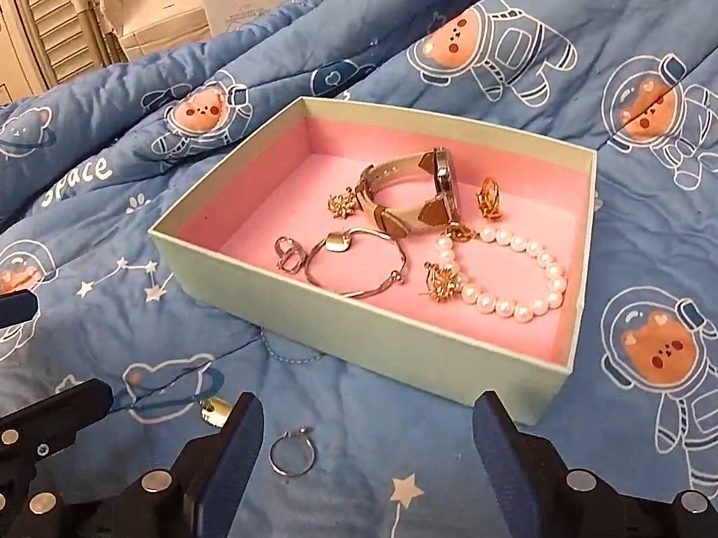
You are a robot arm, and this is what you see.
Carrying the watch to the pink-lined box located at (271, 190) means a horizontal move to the left in the frame.
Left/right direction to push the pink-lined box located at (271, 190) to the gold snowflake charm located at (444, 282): right.
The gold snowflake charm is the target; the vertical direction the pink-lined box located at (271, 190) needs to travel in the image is down.
